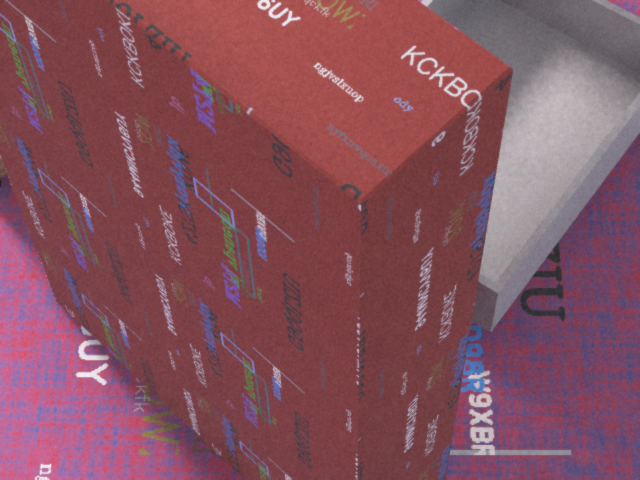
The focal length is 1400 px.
<question>Which is farther away in this picture, the spot at column 413, row 338 or the spot at column 40, row 182?</question>
<answer>the spot at column 40, row 182</answer>
<question>Which is farther away in this picture, the spot at column 238, row 472 or the spot at column 561, row 48?</question>
<answer>the spot at column 561, row 48</answer>
<question>Which is farther away in this picture, the spot at column 11, row 175 or the spot at column 578, row 210?</question>
<answer>the spot at column 578, row 210</answer>
<question>So how far away from us is the spot at column 105, row 325 in this picture?</question>
<answer>approximately 610mm</answer>
<question>I'm wondering how far the spot at column 238, row 472 is from the spot at column 105, row 325.</question>
<answer>approximately 86mm</answer>
